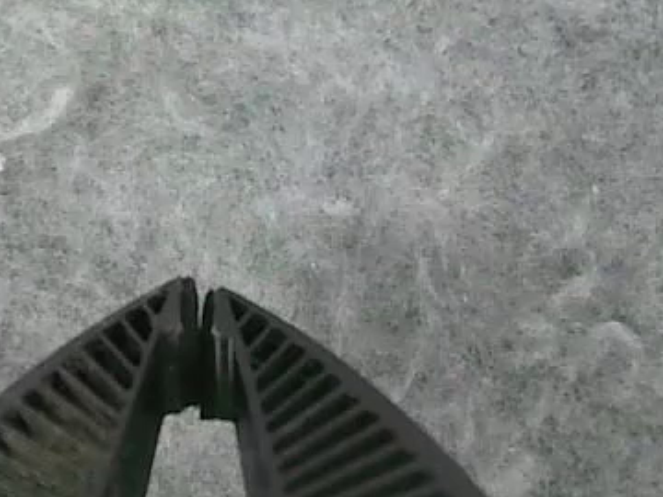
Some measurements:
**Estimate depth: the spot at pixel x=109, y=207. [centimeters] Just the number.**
19.5

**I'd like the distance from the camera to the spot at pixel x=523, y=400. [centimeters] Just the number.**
19.8

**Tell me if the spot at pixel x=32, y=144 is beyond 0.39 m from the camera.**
no

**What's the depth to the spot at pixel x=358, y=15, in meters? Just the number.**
0.217

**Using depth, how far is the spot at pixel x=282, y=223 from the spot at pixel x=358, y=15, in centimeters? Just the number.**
6.1

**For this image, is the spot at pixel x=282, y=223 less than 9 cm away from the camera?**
no

